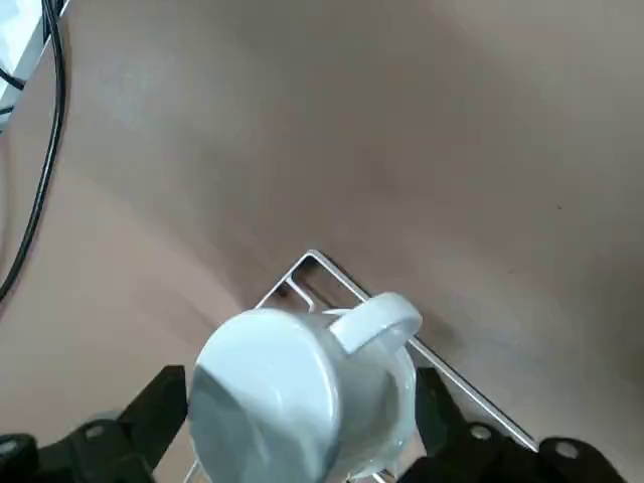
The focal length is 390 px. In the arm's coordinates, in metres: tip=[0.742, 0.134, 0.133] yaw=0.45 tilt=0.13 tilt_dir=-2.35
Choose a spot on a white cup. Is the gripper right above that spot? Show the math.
White cup: pixel (303, 396)
Spot straight below the gripper: (303, 373)
Offset right in the image ≈ 0.007 m
Offset up in the image ≈ 0.009 m, ignoring height (the point only appears below the landing spot because of the viewpoint)
Image right, in the arm's axes = (cos(yaw), sin(yaw)) = (cos(0.45), sin(0.45)) = (0.900, 0.435)
Image up, in the arm's axes = (-sin(yaw), cos(yaw)) = (-0.435, 0.900)
Move = offset right × image right + offset up × image up = 0.007 × (0.900, 0.435) + 0.009 × (-0.435, 0.900) = (0.002, 0.011) m
Target = tip + move = (0.742, 0.134) + (0.002, 0.011) = (0.744, 0.145) m
Length of the move = √(0.002² + 0.011²) = 0.011 m
Lined up (within 0.02 m)? 0.011 < 0.02, so yes
